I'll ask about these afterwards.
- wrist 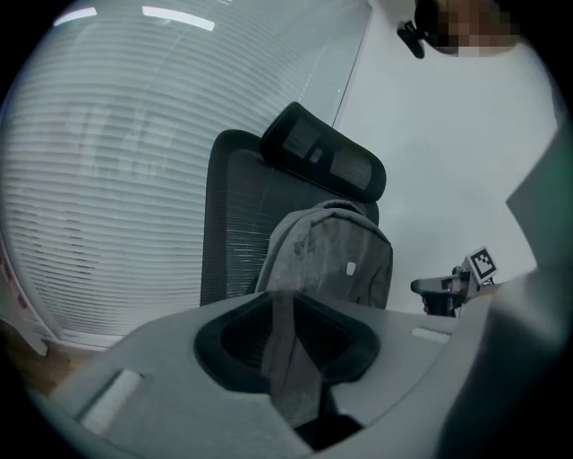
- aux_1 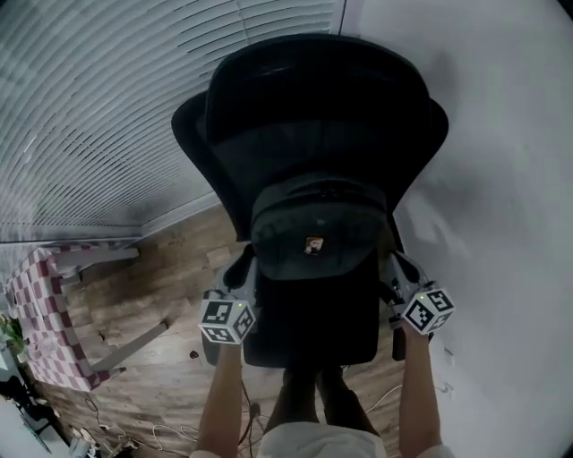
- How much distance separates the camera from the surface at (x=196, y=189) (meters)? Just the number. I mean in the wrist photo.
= 0.279
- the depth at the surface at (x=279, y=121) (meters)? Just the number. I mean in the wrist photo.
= 0.226
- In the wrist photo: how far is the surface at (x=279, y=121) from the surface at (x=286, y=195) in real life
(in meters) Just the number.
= 0.154
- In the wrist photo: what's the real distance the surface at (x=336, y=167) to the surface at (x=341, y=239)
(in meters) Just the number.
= 0.221
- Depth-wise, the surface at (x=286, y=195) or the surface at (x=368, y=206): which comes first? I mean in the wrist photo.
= surface at (x=286, y=195)
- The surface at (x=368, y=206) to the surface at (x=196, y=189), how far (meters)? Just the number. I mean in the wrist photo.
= 0.502
